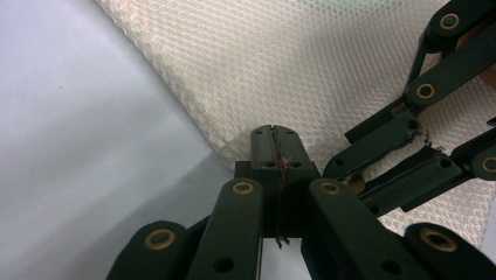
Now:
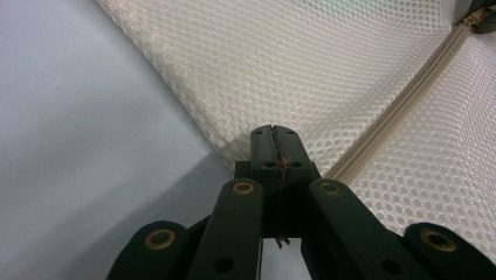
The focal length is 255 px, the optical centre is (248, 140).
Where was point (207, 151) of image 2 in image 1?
[207, 150]
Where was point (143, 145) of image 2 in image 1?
[144, 144]
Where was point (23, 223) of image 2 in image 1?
[26, 221]
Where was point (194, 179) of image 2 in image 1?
[195, 178]
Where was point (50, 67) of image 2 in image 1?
[53, 67]
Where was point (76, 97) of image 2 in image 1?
[78, 97]
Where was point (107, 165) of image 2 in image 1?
[108, 164]
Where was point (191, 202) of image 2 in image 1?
[191, 201]
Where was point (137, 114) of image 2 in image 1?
[138, 114]
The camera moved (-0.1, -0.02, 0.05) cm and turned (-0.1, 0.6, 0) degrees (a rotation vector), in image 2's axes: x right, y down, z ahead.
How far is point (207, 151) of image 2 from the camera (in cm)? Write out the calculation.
In image 1: (207, 150)
Lens distortion: small
With the camera's turn undone = (207, 150) rotated by (0.1, -0.6, 0) degrees = (204, 150)
Shift in x = 204 − 207 = -3 px, too small to triangulate
Estimated depth ≈ 10.9 cm
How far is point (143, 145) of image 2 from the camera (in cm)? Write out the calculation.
In image 1: (144, 144)
Lens distortion: small
With the camera's turn undone = (144, 144) rotated by (0.1, -0.6, 0) degrees = (141, 144)
Shift in x = 141 − 143 = -2 px, too small to triangulate
Estimated depth ≈ 10.1 cm
